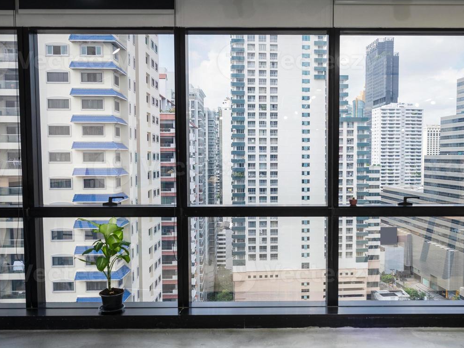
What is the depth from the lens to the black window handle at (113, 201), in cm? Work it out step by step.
Edge pixels: (102, 204), (124, 197)
Real size across the view ≈ 20.9 cm
Size in the image = sqrt((124 - 102)^2 + (204 - 197)^2) = 23 px
Focal length ≈ 350 px
Distance from the camera = focal length * real size / size in the image = 350 * 20.9 / 23 = 318.0 cm
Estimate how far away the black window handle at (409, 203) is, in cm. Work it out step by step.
Edge pixels: (397, 204), (419, 197)
Real size across the view ≈ 21.1 cm
Size in the image = sqrt((419 - 397)^2 + (204 - 197)^2) = 23 px
Distance from the camera = focal length * real size / size in the image = 350 * 21.1 / 23 = 321.1 cm
